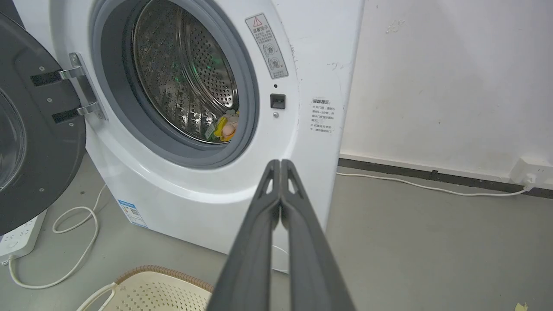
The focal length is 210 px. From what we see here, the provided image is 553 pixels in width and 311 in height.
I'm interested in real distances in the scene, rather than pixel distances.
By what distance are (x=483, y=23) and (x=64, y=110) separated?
1048 mm

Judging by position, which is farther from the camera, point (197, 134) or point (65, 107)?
point (197, 134)

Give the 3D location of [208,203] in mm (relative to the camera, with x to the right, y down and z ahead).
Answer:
(-149, 113, 475)

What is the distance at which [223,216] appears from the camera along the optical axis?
0.48 meters

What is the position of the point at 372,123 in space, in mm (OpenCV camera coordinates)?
(373, -113, 808)

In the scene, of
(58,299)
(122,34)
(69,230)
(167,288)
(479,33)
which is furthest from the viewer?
(69,230)

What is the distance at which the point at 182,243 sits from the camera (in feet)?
2.14

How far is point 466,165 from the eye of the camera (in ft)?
2.48

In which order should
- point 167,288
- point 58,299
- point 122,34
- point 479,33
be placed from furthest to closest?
point 479,33
point 58,299
point 167,288
point 122,34

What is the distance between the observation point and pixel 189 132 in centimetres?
54.9

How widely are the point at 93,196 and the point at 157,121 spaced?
618 millimetres

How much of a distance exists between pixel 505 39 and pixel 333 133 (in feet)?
2.29

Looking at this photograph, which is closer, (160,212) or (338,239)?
(160,212)

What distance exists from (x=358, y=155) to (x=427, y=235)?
1.215 ft

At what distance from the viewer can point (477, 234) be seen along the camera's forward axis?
2.074 ft

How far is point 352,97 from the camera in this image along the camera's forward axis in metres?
0.78

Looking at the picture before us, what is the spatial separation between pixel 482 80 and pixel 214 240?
3.034 ft

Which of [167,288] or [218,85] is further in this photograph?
[218,85]

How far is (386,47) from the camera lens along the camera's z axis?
2.203 ft

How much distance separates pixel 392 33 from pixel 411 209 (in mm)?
587

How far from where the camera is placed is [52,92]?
14.80 inches

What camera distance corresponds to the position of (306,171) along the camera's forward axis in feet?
1.11

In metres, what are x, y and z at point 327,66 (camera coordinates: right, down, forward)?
(0.062, -0.103, 0.249)
